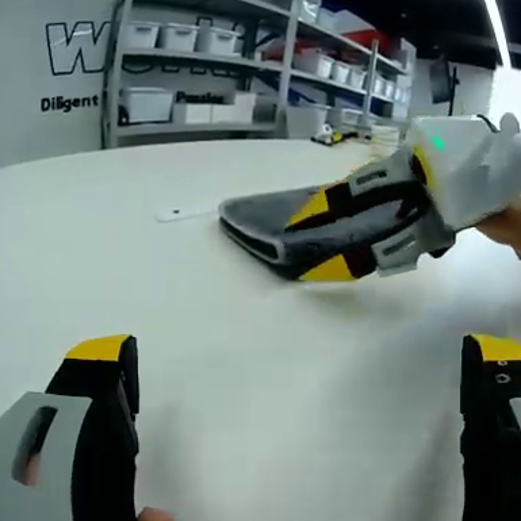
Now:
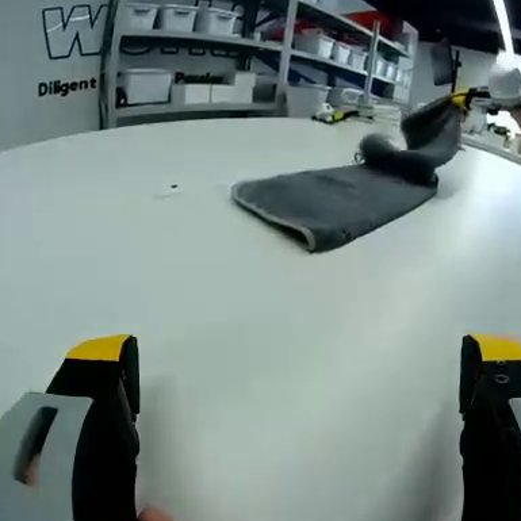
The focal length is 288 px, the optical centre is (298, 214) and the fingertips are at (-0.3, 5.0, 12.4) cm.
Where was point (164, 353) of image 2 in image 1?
[164, 373]
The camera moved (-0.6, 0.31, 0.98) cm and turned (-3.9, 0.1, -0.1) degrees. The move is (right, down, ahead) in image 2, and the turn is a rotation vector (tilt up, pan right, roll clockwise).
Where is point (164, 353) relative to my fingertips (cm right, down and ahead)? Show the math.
Match in image 1: (164, 373)
Lens distortion: too large to triangulate
Depth ≈ 14.0 cm
Right of the camera ≈ -7.8 cm
Down from the camera ≈ 8.1 cm
Offset = (right, down, depth) − fingertips = (-7.8, 8.1, 14.0) − (-0.3, 5.0, 12.4) = (-7.5, 3.1, 1.6) cm
Would the fingertips close on that exact spot? no
